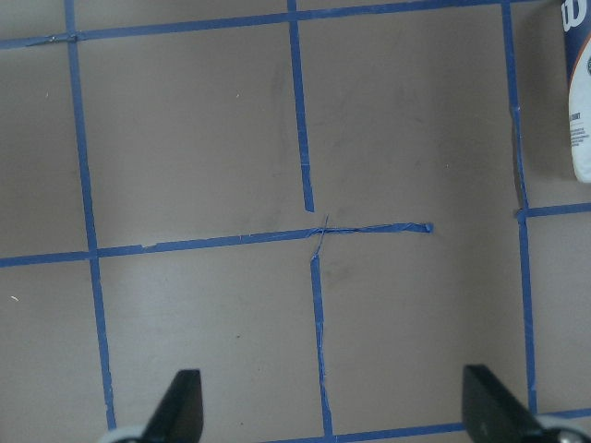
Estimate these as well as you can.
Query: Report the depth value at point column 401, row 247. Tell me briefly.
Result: 483mm.
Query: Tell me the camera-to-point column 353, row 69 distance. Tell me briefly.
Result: About 471mm.
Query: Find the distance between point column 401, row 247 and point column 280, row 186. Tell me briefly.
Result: Around 152mm.
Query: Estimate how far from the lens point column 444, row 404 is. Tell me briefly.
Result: It's 493mm away.
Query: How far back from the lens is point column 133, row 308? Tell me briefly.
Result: The camera is 481mm from point column 133, row 308.
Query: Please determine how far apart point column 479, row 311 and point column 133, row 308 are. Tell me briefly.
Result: They're about 392mm apart.
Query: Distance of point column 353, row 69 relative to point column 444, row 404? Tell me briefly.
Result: Straight line: 394mm.
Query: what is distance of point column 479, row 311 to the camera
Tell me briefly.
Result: Looks like 489mm.
